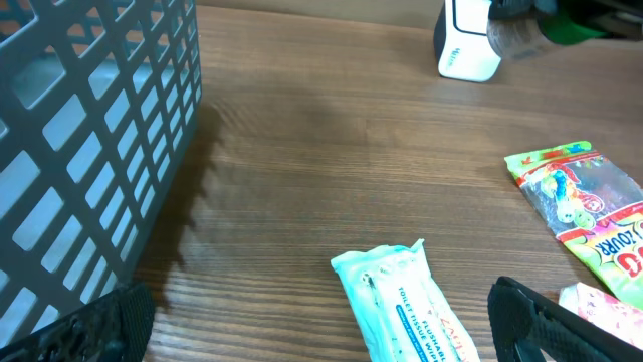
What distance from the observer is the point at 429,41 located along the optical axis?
577 millimetres

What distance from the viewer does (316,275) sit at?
0.934 feet

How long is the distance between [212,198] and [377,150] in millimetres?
195

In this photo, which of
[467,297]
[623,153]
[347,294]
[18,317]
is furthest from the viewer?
[623,153]

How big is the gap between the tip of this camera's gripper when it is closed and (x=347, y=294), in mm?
178

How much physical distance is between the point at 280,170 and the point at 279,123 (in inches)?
3.02

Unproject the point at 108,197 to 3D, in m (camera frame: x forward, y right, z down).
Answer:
(0.186, -0.124, 0.009)

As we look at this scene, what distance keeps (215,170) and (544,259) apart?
34.4 cm

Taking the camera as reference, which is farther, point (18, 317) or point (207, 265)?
point (207, 265)

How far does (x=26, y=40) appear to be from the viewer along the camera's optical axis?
0.382 feet

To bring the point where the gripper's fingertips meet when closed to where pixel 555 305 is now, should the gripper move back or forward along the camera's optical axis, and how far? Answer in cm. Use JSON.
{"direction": "back", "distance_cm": 2.0}

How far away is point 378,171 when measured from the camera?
37.0cm

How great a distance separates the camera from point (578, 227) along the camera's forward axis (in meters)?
0.329

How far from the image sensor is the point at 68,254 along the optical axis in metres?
0.158

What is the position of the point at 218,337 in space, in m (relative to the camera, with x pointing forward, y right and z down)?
(0.246, -0.079, 0.118)

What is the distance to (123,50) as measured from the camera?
0.583 feet

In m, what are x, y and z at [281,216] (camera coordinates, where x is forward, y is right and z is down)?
(0.318, -0.040, 0.034)

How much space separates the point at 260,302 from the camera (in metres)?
0.265

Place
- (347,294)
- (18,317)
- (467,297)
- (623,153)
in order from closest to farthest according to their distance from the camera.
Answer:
(18,317), (347,294), (467,297), (623,153)

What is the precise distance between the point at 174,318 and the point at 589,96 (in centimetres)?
65.7

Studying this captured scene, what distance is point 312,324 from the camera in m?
0.258

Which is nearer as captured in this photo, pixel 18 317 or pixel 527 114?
pixel 18 317

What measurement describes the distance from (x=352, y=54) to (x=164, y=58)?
348mm

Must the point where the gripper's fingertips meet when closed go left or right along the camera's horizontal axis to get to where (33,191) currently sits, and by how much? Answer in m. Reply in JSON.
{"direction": "left", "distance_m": 0.116}

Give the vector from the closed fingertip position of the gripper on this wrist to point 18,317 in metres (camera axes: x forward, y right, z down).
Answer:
(0.045, -0.131, 0.025)

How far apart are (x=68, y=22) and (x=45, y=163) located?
59 millimetres
